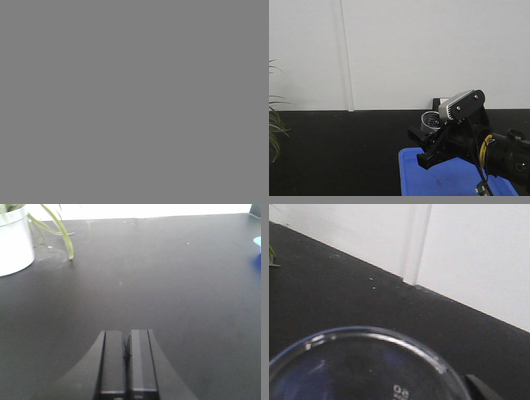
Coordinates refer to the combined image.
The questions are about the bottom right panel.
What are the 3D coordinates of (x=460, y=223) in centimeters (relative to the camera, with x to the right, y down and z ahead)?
(11.2, -14.6, 71.5)

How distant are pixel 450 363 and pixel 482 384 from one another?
500mm

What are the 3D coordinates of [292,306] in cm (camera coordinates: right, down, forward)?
(-19.6, 0.7, 67.7)

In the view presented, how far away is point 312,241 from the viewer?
0.933 metres

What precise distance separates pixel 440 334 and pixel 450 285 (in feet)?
0.467

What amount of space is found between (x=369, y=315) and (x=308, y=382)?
57.6cm

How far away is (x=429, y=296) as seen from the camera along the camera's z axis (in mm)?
777

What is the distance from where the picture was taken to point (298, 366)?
10.9 centimetres

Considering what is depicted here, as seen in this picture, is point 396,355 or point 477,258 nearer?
point 396,355

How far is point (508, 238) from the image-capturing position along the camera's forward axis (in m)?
0.677

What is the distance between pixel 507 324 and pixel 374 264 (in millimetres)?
319

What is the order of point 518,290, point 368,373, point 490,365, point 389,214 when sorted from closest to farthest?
point 368,373
point 490,365
point 518,290
point 389,214

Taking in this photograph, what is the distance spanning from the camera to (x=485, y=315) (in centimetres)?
74.2

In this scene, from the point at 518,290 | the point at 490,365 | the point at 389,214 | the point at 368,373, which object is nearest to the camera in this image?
the point at 368,373

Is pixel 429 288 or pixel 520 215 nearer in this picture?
pixel 520 215

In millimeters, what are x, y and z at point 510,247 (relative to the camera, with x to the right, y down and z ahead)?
(191, -94, 681)

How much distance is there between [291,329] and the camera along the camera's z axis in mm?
617

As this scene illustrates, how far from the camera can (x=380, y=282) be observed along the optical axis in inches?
31.49

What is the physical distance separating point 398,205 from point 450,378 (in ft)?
2.319

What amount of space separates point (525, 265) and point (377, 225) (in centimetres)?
32.0

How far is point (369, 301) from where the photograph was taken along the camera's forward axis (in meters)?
0.729

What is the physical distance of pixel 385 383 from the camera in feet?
0.348
